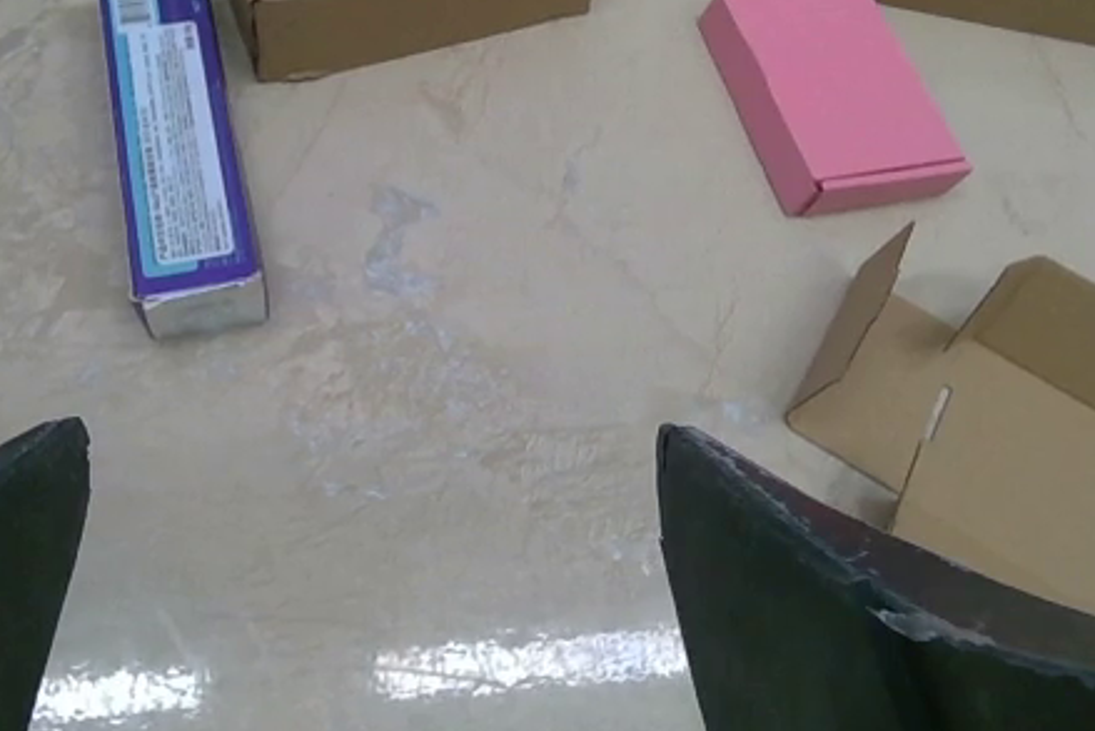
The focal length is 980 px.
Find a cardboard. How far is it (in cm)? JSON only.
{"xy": [1036, 432], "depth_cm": 41.8}
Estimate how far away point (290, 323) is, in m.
0.410
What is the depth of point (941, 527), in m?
0.393
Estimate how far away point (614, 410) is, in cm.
40.5
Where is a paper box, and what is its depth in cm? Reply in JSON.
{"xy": [841, 121], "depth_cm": 45.9}
